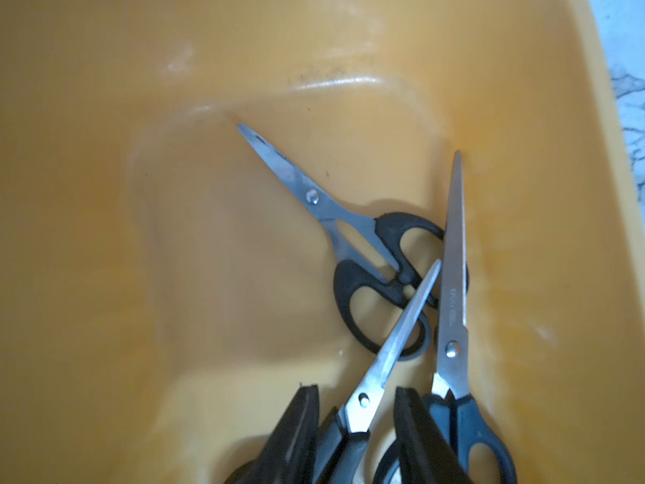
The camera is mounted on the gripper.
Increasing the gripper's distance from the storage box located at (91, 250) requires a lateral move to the right.
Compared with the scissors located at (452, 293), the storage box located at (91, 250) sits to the left in the photo.
